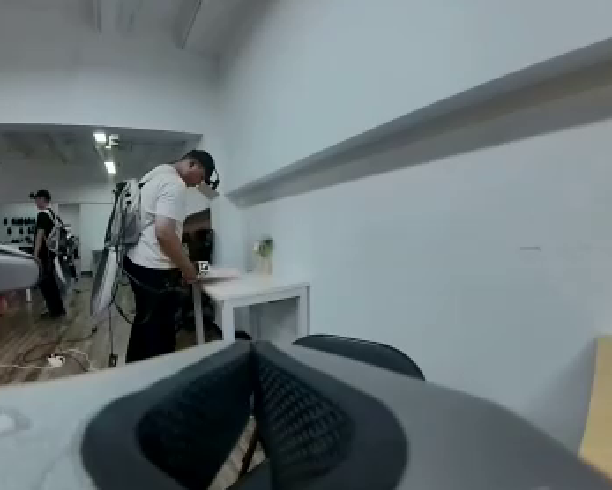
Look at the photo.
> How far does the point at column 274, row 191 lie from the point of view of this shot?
approximately 205 centimetres
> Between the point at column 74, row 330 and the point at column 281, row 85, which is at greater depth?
the point at column 74, row 330
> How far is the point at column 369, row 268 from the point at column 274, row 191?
approximately 105 centimetres
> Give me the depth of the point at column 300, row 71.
approximately 139 centimetres
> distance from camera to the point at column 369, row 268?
approximately 135 centimetres
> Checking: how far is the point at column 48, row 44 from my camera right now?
approximately 139 centimetres
